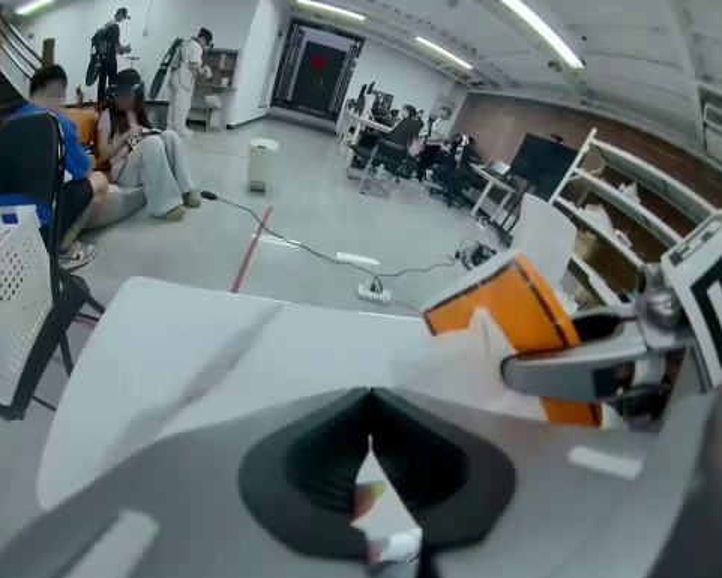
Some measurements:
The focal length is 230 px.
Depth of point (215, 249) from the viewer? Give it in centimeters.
111.8
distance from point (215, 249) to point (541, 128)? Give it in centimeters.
498.3
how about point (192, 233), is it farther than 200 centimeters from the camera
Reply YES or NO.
NO
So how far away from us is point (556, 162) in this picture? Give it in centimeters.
229.4
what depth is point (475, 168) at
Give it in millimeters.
3483
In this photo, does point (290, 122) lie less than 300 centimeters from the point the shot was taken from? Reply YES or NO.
NO
